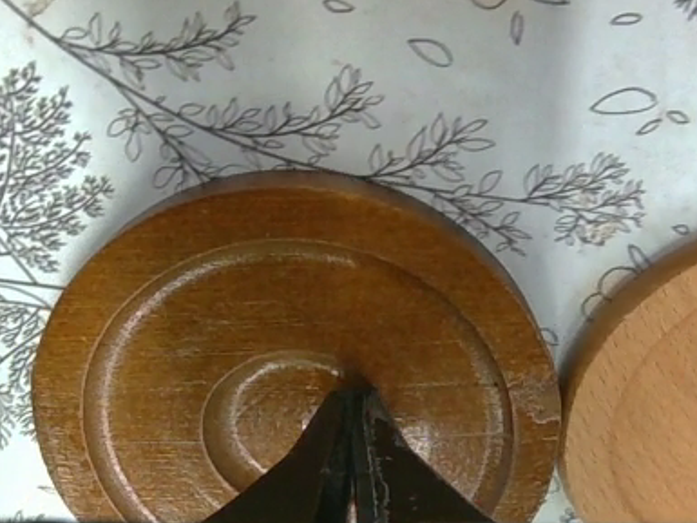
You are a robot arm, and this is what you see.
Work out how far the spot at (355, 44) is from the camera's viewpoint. 128 mm
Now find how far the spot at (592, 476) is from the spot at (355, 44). 101 mm
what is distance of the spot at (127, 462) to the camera 149 mm
